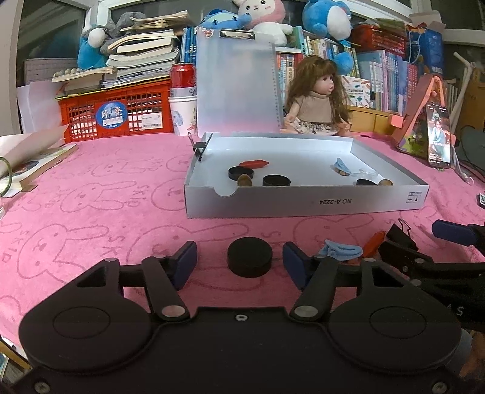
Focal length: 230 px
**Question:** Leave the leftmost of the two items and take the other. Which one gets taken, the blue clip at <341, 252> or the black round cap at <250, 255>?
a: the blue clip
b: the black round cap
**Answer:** a

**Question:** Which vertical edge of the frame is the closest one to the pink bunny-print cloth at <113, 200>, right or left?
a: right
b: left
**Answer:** b

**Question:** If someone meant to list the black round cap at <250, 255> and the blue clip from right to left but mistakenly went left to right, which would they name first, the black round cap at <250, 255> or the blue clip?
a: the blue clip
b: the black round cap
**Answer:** b

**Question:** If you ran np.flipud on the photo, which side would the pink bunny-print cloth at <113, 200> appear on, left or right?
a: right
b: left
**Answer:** b

